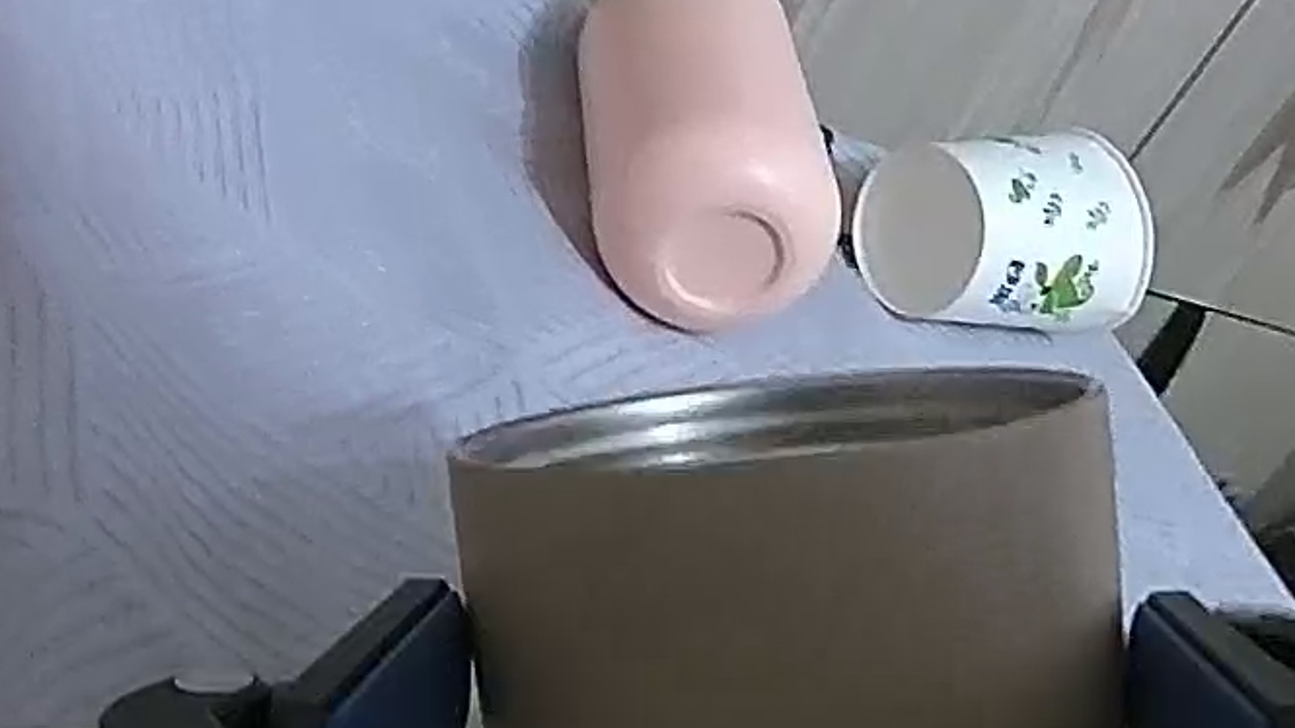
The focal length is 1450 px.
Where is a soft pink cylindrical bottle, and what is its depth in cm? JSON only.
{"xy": [696, 145], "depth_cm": 32.5}
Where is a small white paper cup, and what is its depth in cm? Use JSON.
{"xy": [999, 234], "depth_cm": 41.1}
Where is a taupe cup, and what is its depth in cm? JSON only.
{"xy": [787, 629], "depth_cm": 11.8}
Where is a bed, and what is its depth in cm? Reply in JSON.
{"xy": [28, 285], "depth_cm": 23.1}
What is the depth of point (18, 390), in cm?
21.3
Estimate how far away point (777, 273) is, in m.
0.34
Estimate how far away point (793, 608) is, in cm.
11.8
